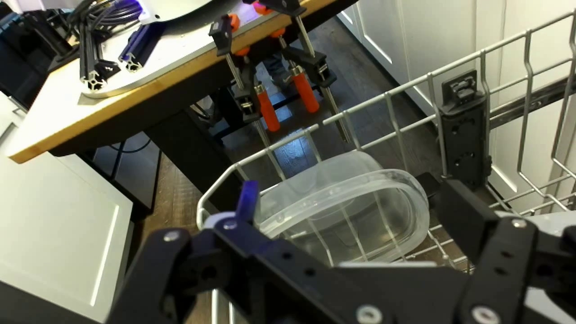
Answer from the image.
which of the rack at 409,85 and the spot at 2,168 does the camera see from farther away The spot at 2,168.
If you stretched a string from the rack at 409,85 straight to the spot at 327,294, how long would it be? About 26.6 cm.
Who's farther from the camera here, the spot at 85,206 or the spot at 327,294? The spot at 85,206.
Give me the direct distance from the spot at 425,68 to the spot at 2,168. About 127.0 cm.
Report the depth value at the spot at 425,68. About 102.3 cm.
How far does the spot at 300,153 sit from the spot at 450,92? About 108.6 cm.
